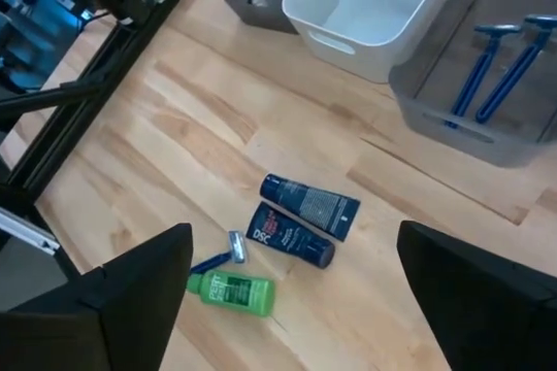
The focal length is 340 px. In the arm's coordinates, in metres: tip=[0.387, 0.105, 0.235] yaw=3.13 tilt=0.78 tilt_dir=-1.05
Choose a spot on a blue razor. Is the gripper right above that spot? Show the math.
Blue razor: pixel (547, 22)
Going straight down, the gripper lands at: (397, 269)
Offset right in the image ≈ 0.154 m
Offset up in the image ≈ 0.218 m
Image right, in the arm's axes = (cos(yaw), sin(yaw)) = (cos(3.13), sin(3.13)) = (-1.000, 0.012)
Image up, in the arm's axes = (-sin(yaw), cos(yaw)) = (-0.012, -1.000)
Move = offset right × image right + offset up × image up = 0.154 × (-1.000, 0.012) + 0.218 × (-0.012, -1.000) = (-0.157, -0.216) m
Target = tip + move = (0.387, 0.105) + (-0.157, -0.216) = (0.230, -0.111) m
Distance to move = √((-0.157)² + (-0.216)²) = 0.267 m
Lined up (within 0.02 m)? 0.267 ≥ 0.02, so no
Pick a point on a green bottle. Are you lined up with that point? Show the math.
Green bottle: pixel (235, 292)
Going straight down, the gripper lands at: (397, 269)
Offset right in the image ≈ -0.156 m
Offset up in the image ≈ -0.021 m
Image right, in the arm's axes = (cos(yaw), sin(yaw)) = (cos(3.13), sin(3.13)) = (-1.000, 0.012)
Image up, in the arm's axes = (-sin(yaw), cos(yaw)) = (-0.012, -1.000)
Move = offset right × image right + offset up × image up = -0.156 × (-1.000, 0.012) + (-0.021) × (-0.012, -1.000) = (0.156, 0.019) m
Target = tip + move = (0.387, 0.105) + (0.156, 0.019) = (0.543, 0.124) m
Distance to move = √(0.156² + 0.019²) = 0.157 m
Lined up (within 0.02 m)? 0.157 ≥ 0.02, so no
